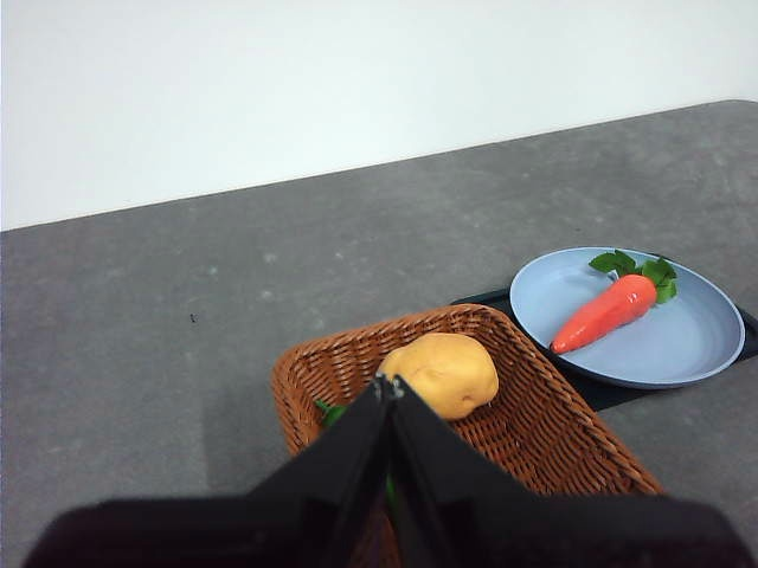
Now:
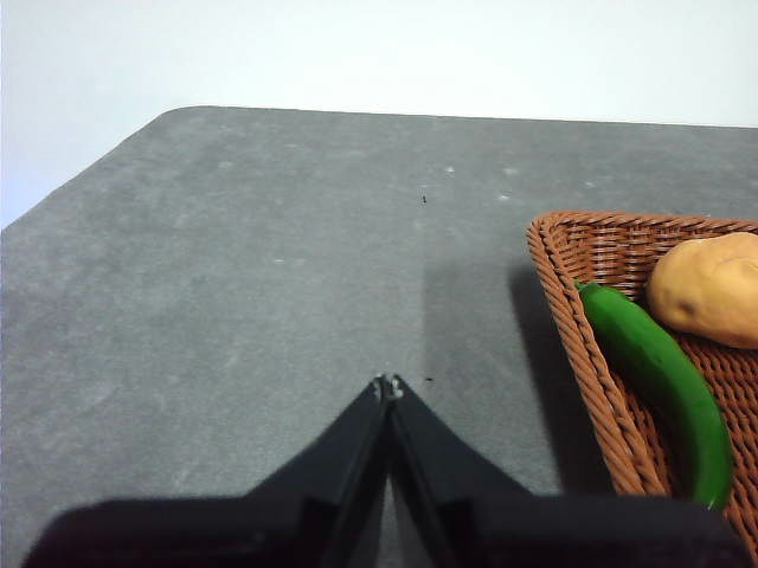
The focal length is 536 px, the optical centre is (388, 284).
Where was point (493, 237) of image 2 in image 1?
[260, 348]
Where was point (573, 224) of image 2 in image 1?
[311, 355]
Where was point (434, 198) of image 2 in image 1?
[201, 314]
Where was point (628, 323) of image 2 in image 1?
hidden
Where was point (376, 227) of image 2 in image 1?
[148, 371]
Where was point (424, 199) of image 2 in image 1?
[192, 318]
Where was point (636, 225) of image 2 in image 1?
[358, 340]
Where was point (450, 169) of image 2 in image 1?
[214, 270]
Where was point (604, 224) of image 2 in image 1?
[335, 347]
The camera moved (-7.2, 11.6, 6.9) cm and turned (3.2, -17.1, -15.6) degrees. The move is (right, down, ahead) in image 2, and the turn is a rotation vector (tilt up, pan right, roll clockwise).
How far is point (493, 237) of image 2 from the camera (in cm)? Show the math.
Same point in image 1: (260, 348)
Lens distortion: small
With the camera's turn undone = (260, 348) rotated by (-3.2, 17.1, 15.6) degrees = (404, 361)
Disparity in y = 361 - 237 = 124 px
Pixels from centre = 361 - 284 = 77 px
Depth = (focal length · move down - pixels from centre · move ahead) / disparity = (536 · 11.6 - 77 · 6.9) / 124 = (6217.6 - 531.3) / 124 = 5686.3 / 124 = 45.9 cm
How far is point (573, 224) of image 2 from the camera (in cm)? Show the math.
Same point in image 1: (311, 355)
Lens distortion: small
With the camera's turn undone = (311, 355) rotated by (-3.2, 17.1, 15.6) degrees = (450, 384)
Disparity in y = 384 - 224 = 160 px
Pixels from centre = 384 - 284 = 100 px
Depth = (focal length · move down - pixels from centre · move ahead) / disparity = (536 · 11.6 - 100 · 6.9) / 160 = (6217.6 - 690) / 160 = 5527.6 / 160 = 34.5 cm
